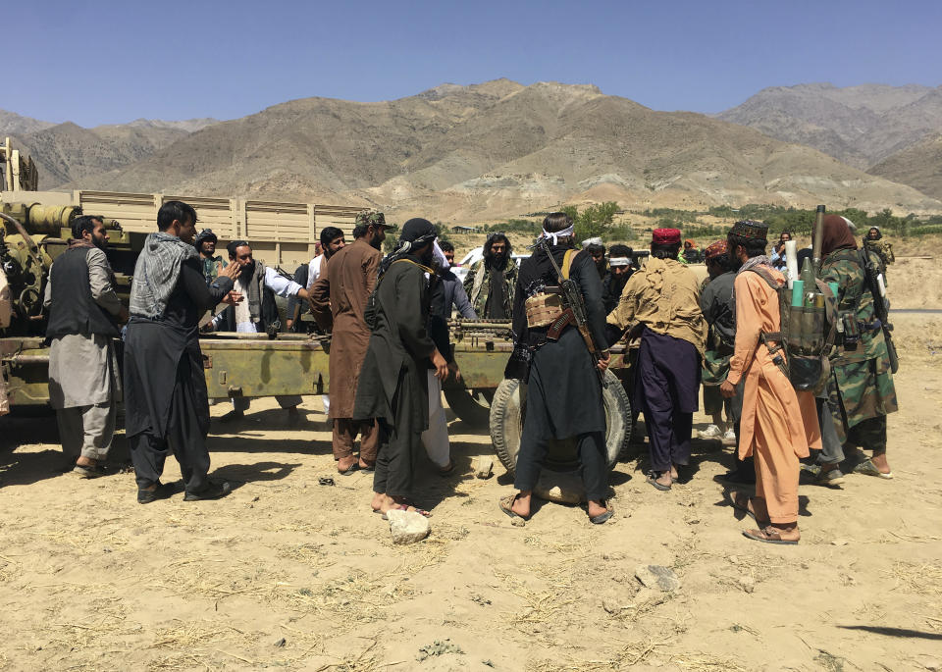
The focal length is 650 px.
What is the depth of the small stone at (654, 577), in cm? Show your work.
Edges: (634, 573), (680, 584)
True size ≈ 23.0 cm
Size in pixels = √((680 − 634)² + (584 − 573)²) = 47 px
Distance = focal length × true size ÷ size in pixels = 650 × 23.0 ÷ 47 = 318.1 cm
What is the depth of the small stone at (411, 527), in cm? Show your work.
Edges: (389, 527), (430, 527)
True size ≈ 23.6 cm
Size in pixels = 430 − 389 = 41 px
Distance = focal length × true size ÷ size in pixels = 650 × 23.6 ÷ 41 = 374.1 cm
